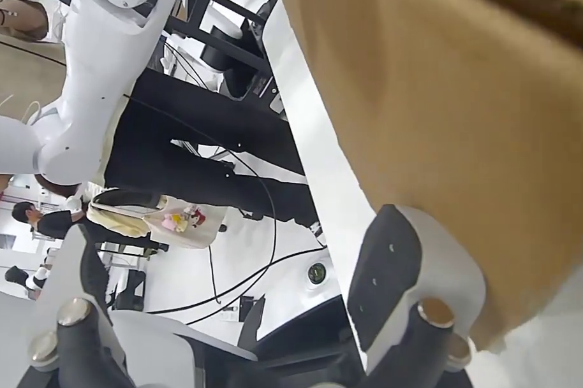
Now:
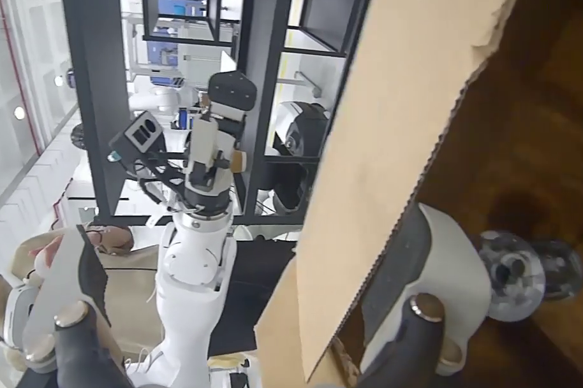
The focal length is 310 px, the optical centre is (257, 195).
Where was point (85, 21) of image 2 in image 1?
out of view
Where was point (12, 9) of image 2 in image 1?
out of view
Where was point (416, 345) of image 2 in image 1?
on the gripper
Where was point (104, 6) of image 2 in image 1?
out of view
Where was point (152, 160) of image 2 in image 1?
out of view
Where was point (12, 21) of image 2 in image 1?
out of view
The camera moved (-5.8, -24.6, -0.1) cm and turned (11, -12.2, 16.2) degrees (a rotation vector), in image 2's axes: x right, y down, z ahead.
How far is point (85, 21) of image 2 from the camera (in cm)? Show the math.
Same point in image 1: out of view, so can't triangulate
Depth ~ 48.2 cm
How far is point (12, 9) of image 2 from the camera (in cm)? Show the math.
Same point in image 1: out of view, so can't triangulate
Depth ~ 392.4 cm
